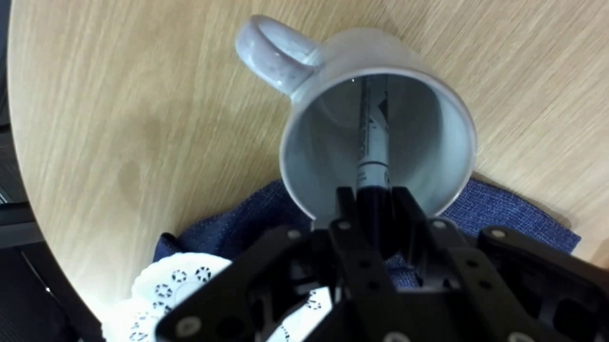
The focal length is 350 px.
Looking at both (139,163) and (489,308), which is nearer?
(489,308)

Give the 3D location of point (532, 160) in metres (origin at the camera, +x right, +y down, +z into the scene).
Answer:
(0.189, -0.009, 0.293)

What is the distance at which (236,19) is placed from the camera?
0.25 m

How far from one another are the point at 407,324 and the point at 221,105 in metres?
0.24

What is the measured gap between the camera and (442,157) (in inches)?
6.96

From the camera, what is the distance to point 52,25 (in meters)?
0.25

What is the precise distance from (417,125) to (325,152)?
0.192 feet

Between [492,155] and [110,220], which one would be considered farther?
[110,220]

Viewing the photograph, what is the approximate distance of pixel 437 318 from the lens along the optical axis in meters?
0.09

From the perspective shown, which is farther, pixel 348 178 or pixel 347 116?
pixel 347 116

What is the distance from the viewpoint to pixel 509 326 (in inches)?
2.87

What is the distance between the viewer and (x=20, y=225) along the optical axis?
0.56m

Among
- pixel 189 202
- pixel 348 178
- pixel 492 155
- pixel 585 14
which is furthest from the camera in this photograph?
pixel 189 202

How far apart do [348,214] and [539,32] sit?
8.33 inches

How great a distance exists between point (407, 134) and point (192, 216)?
0.736 feet

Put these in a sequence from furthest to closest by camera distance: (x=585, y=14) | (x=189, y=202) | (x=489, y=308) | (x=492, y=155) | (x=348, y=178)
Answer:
(x=189, y=202), (x=492, y=155), (x=585, y=14), (x=348, y=178), (x=489, y=308)

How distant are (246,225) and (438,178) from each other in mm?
178

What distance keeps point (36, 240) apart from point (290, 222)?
0.51m

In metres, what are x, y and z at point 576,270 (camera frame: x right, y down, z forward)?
(0.078, 0.028, 0.101)

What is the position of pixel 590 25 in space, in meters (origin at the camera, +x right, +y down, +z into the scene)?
(0.192, -0.100, 0.238)

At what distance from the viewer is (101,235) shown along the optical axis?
36.0cm

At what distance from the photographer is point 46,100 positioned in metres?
0.28

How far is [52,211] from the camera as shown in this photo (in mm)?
346
